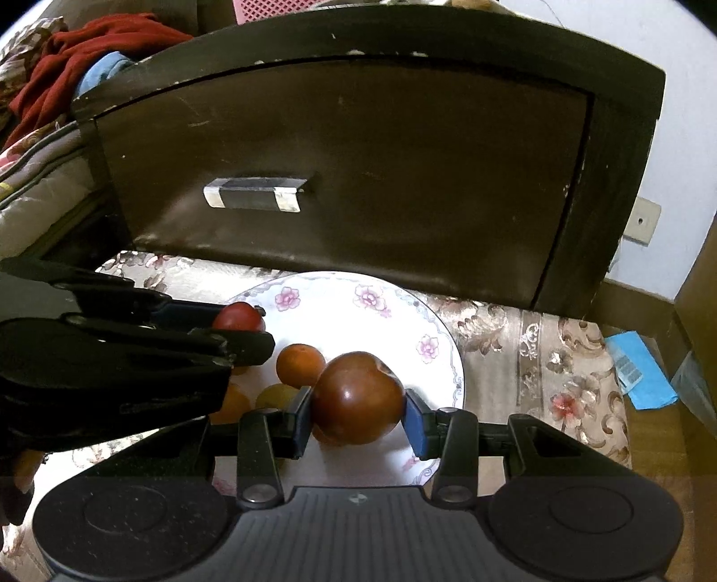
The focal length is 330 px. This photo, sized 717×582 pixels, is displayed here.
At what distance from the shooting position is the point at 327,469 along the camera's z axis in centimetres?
16.6

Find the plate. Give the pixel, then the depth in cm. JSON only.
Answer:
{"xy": [359, 296], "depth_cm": 23.7}

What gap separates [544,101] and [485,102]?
36 millimetres

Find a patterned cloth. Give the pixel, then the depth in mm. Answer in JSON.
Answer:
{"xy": [537, 340], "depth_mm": 221}

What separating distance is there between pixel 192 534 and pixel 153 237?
0.383 metres

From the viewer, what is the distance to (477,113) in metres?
0.160

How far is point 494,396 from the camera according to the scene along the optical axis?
0.197m

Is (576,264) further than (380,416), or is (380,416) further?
(576,264)

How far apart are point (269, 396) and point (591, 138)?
0.243m

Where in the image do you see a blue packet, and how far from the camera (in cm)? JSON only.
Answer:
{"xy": [638, 370], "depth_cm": 50.6}

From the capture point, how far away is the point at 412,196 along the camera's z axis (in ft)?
0.695

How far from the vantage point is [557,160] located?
159mm

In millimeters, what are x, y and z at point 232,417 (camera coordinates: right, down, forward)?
(-72, 57, 171)

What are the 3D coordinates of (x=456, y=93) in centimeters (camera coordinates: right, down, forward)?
(5.6, -12.8, 15.5)

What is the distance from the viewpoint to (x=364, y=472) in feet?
0.531

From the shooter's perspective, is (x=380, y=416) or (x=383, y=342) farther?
(x=383, y=342)

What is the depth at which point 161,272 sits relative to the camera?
1.019 ft

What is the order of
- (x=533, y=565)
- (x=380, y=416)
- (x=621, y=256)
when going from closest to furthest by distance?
(x=533, y=565), (x=380, y=416), (x=621, y=256)

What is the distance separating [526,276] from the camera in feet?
0.725

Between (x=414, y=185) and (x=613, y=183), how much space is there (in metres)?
0.134

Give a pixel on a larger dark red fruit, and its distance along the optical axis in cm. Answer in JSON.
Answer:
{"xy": [357, 396], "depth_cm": 11.8}
